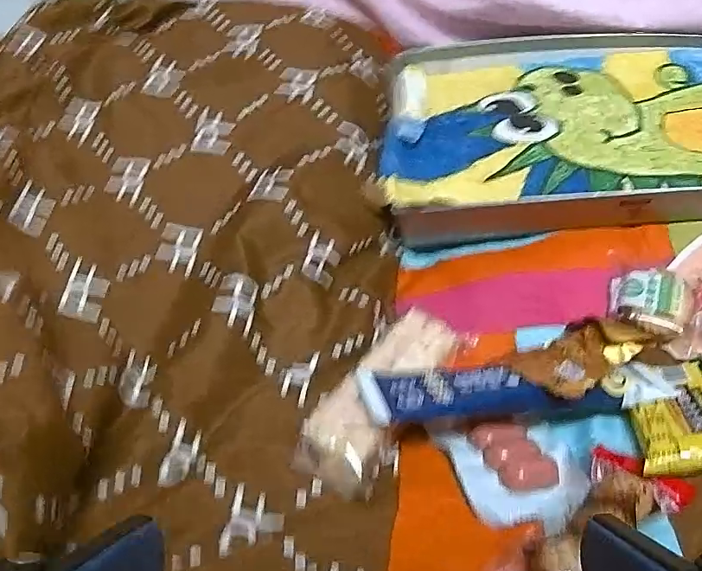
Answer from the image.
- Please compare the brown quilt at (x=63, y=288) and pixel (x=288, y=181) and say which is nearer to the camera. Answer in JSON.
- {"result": "brown quilt at (x=63, y=288)"}
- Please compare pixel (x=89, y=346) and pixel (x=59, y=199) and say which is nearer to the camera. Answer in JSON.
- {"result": "pixel (x=89, y=346)"}
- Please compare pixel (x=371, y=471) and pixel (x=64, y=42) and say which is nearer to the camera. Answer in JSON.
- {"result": "pixel (x=371, y=471)"}
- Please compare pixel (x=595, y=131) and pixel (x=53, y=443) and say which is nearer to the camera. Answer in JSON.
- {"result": "pixel (x=53, y=443)"}
